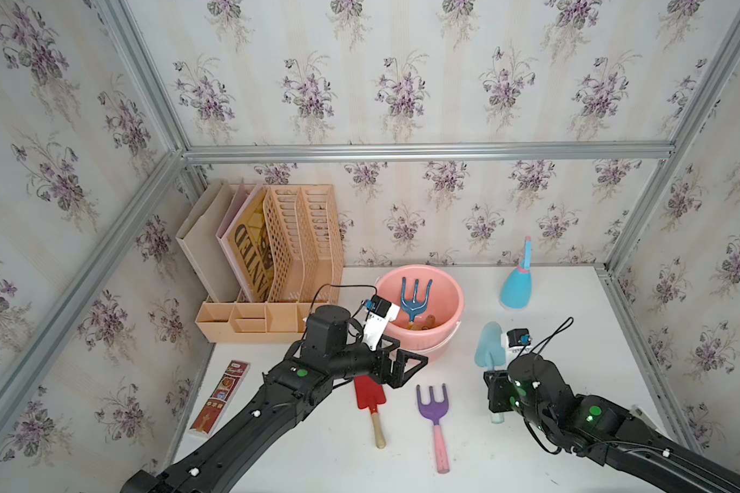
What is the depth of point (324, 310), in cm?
63.1
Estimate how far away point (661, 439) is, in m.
0.506
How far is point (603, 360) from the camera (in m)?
1.025
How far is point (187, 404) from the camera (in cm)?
98.6
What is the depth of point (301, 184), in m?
1.055
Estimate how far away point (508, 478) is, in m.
0.833
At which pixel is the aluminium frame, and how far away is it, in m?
(645, 337), 1.128 m
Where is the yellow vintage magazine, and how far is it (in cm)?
(249, 244), 96.9 cm
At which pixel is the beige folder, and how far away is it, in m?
(198, 237), 0.869 m
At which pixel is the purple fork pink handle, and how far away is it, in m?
(433, 410), 0.915 m
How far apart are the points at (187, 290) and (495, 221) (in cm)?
85.6
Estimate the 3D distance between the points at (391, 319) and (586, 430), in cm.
34.9
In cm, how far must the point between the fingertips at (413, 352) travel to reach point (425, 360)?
5.1
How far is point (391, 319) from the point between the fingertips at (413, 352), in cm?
10.1
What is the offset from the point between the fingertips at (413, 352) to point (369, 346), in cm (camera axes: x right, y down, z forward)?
-7.8, -1.8, -7.2
